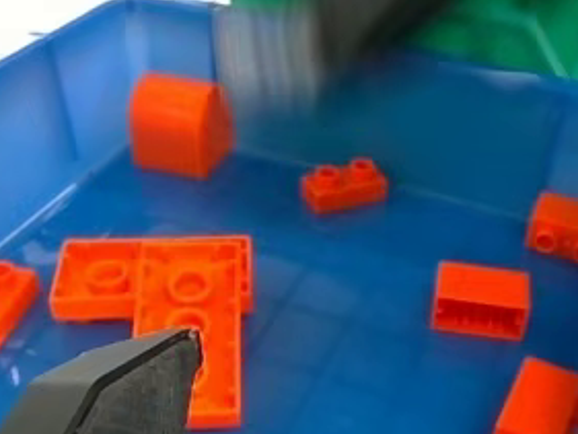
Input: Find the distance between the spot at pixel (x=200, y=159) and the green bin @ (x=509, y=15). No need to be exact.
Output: 13 cm
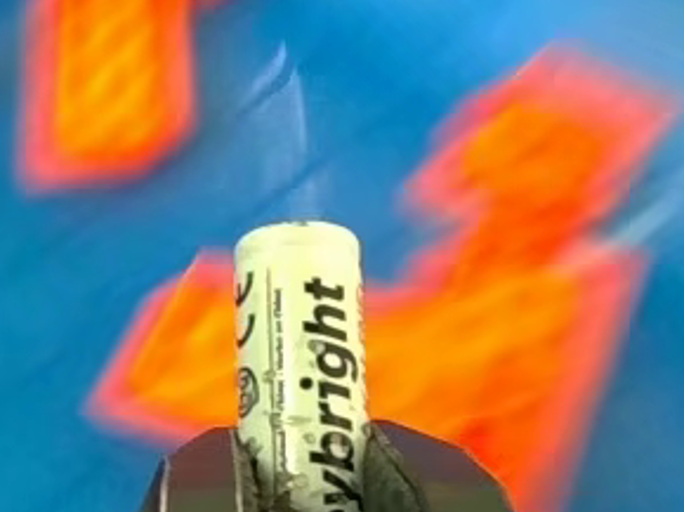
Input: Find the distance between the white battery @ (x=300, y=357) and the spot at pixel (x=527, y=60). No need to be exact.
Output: 13 cm
